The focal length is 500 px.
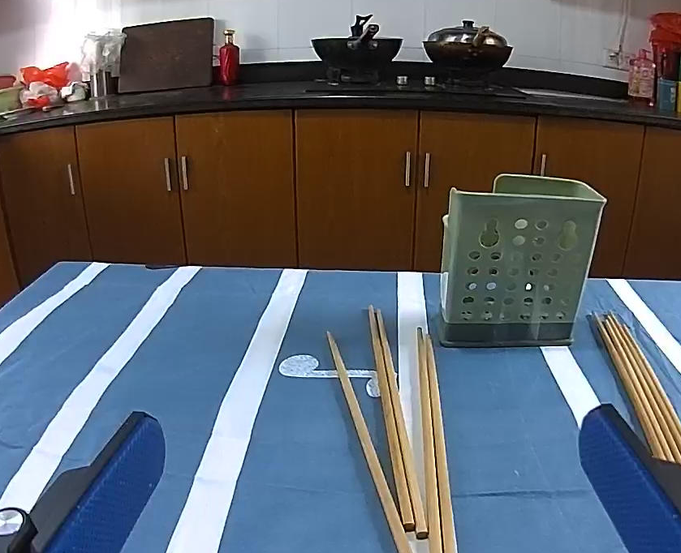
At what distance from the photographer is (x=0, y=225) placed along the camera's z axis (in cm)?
153.6

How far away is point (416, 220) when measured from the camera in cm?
156.1

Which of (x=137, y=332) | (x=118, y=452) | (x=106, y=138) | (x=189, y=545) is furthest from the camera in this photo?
(x=106, y=138)

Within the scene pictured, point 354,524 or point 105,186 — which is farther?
point 105,186

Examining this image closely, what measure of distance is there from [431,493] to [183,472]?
155mm

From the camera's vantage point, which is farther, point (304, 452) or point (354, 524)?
point (304, 452)

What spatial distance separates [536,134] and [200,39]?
1.323 metres

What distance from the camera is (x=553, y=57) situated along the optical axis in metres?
1.825

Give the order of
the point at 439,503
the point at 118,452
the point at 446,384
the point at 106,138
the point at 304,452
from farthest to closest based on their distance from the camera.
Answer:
1. the point at 106,138
2. the point at 446,384
3. the point at 304,452
4. the point at 439,503
5. the point at 118,452

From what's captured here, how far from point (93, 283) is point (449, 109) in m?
1.180

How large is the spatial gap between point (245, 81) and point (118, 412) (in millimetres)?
1794

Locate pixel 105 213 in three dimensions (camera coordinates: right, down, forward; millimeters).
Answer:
(-799, -209, 1557)

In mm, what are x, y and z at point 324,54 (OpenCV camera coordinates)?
(-63, -752, 1586)

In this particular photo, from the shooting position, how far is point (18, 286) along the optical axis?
167.8 cm

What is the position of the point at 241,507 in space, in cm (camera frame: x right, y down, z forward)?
(-6.0, 13.6, 27.0)

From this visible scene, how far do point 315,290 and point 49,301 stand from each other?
30.6 centimetres

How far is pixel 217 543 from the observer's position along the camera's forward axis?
24.4 cm

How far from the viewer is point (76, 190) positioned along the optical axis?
1.524 metres

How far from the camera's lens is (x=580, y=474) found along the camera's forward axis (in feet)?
0.922

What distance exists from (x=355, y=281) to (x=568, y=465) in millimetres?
318

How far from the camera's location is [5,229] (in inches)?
61.89

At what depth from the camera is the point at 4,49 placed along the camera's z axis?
182.4 cm

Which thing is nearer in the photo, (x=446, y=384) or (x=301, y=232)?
(x=446, y=384)
